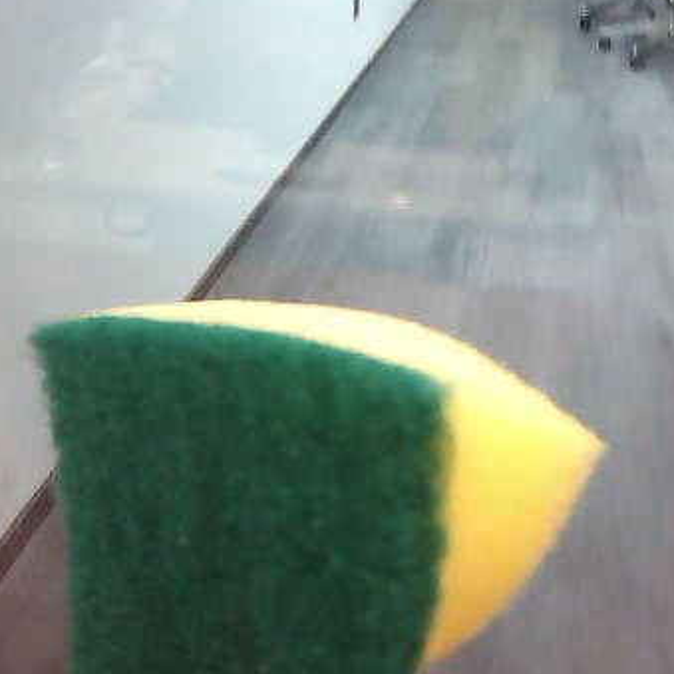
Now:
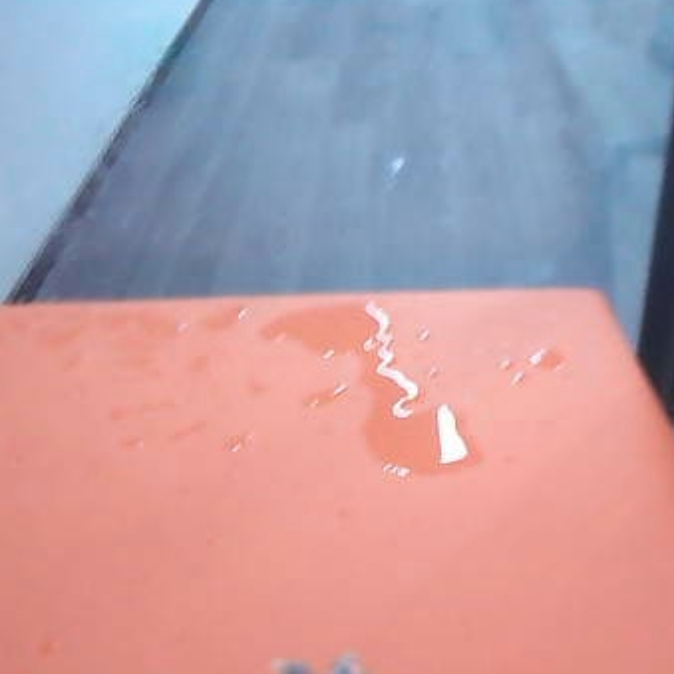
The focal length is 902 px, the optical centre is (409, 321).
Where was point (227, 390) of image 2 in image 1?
out of view
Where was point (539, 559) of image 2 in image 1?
out of view
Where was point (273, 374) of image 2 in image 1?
out of view
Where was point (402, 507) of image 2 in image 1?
out of view
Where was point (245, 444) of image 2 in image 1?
out of view
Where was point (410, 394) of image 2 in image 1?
out of view
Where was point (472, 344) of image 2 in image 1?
out of view
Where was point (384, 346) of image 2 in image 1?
out of view
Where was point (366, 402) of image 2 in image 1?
out of view
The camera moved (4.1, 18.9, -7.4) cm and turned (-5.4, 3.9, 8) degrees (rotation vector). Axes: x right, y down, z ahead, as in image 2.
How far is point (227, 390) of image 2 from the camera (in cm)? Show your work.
Same point in image 1: out of view, so can't triangulate
Depth by eye ≈ 43.5 cm
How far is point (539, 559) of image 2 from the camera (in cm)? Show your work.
Same point in image 1: out of view, so can't triangulate
Depth by eye ≈ 34.7 cm
